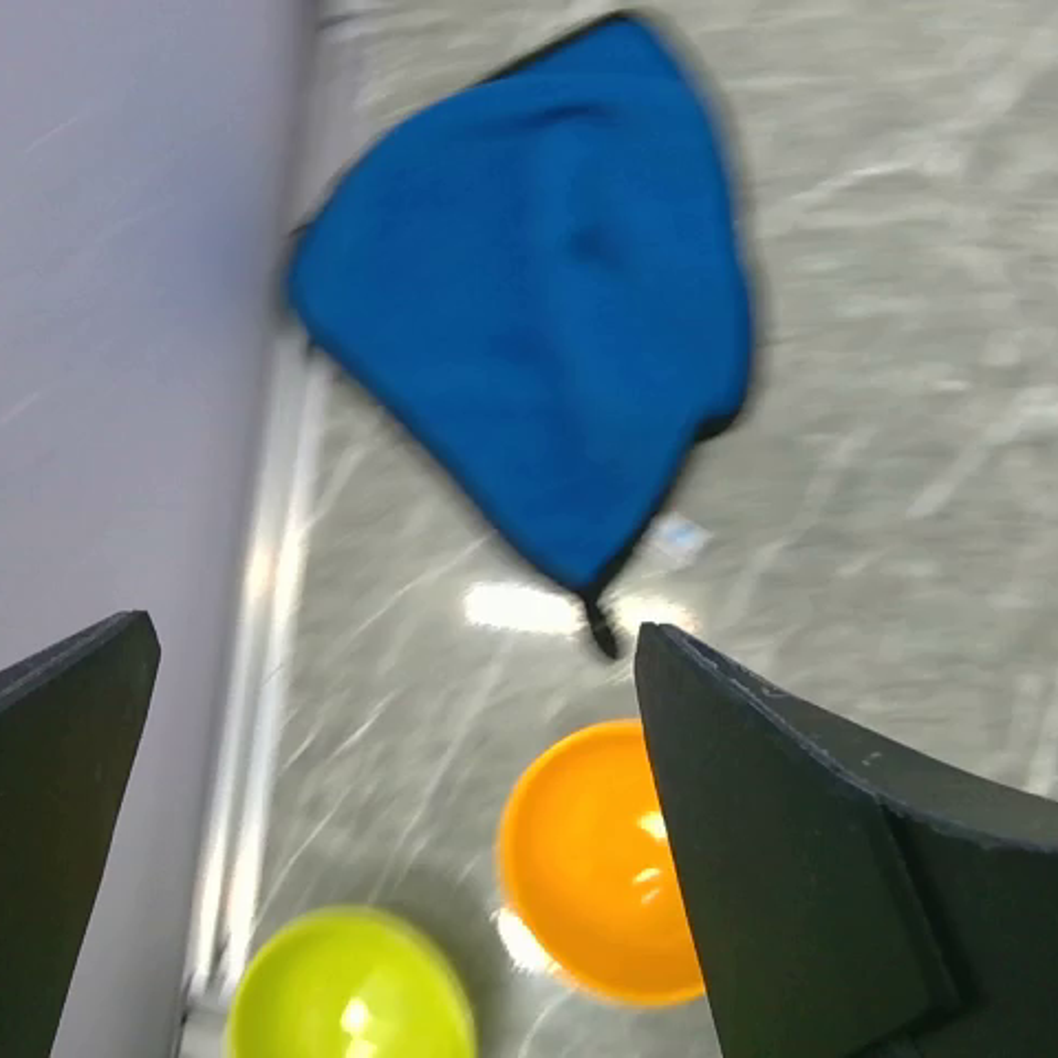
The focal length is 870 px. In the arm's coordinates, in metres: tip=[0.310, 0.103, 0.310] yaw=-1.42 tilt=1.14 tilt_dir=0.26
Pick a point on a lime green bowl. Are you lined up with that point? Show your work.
Lime green bowl: pixel (349, 981)
Where the gripper would land, going straight down: (554, 711)
Error right in the image ≈ -0.098 m
Error up in the image ≈ -0.127 m
Image right, in the arm's axes = (cos(yaw), sin(yaw)) = (cos(-1.42), sin(-1.42)) = (0.150, -0.989)
Image up, in the arm's axes = (-sin(yaw), cos(yaw)) = (0.989, 0.150)
Move = error right × image right + error up × image up = -0.098 × (0.150, -0.989) + (-0.127) × (0.989, 0.150) = (-0.140, 0.078) m
New position = tip + move = (0.310, 0.103) + (-0.140, 0.078) = (0.170, 0.181) m
Distance to move = √((-0.140)² + 0.078²) = 0.160 m
Lined up (within 0.02 m)? 0.160 ≥ 0.02, so no
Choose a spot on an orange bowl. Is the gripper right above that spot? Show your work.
Orange bowl: pixel (585, 847)
Where the gripper would land, going straight down: (554, 711)
Error right in the image ≈ 0.014 m
Error up in the image ≈ -0.061 m
Image right, in the arm's axes = (cos(yaw), sin(yaw)) = (cos(-1.42), sin(-1.42)) = (0.150, -0.989)
Image up, in the arm's axes = (-sin(yaw), cos(yaw)) = (0.989, 0.150)
Move = error right × image right + error up × image up = 0.014 × (0.150, -0.989) + (-0.061) × (0.989, 0.150) = (-0.058, -0.023) m
New position = tip + move = (0.310, 0.103) + (-0.058, -0.023) = (0.252, 0.080) m
Distance to move = √((-0.058)² + (-0.023)²) = 0.062 m
Lined up (within 0.02 m)? 0.062 ≥ 0.02, so no
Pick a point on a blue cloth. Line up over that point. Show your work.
Blue cloth: pixel (521, 270)
Where the gripper would land, going straight down: (554, 711)
Error right in the image ≈ -0.011 m
Error up in the image ≈ 0.236 m
Image right, in the arm's axes = (cos(yaw), sin(yaw)) = (cos(-1.42), sin(-1.42)) = (0.150, -0.989)
Image up, in the arm's axes = (-sin(yaw), cos(yaw)) = (0.989, 0.150)
Move = error right × image right + error up × image up = -0.011 × (0.150, -0.989) + 0.236 × (0.989, 0.150) = (0.232, 0.046) m
New position = tip + move = (0.310, 0.103) + (0.232, 0.046) = (0.542, 0.149) m
Distance to move = √(0.232² + 0.046²) = 0.237 m
Lined up before the move (within 0.02 m)? 0.237 ≥ 0.02, so no
